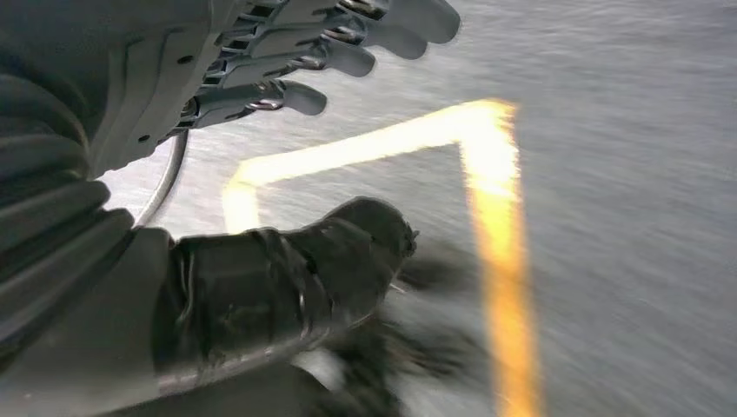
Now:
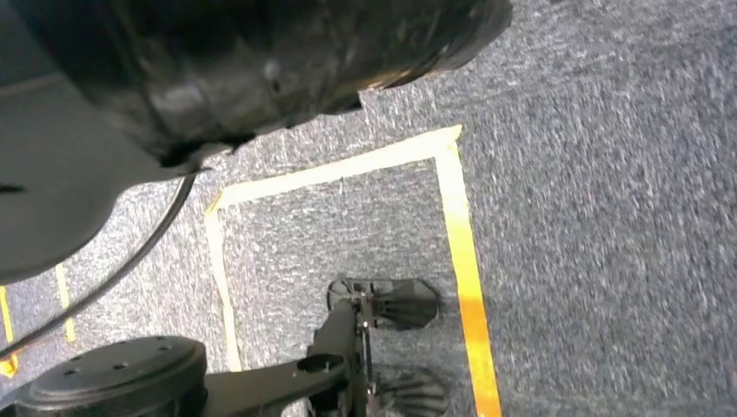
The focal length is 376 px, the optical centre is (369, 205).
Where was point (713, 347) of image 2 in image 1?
out of view
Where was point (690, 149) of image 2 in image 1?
out of view
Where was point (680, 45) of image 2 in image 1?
out of view
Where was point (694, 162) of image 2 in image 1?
out of view
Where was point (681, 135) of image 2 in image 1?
out of view
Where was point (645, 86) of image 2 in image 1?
out of view
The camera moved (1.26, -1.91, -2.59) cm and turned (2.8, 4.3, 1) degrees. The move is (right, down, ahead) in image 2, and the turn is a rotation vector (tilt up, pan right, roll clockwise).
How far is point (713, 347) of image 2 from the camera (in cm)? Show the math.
In image 1: out of view, so can't triangulate
Depth by eye ≈ 33.1 cm
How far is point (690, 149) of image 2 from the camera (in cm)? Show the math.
In image 1: out of view, so can't triangulate
Depth by eye ≈ 33.4 cm
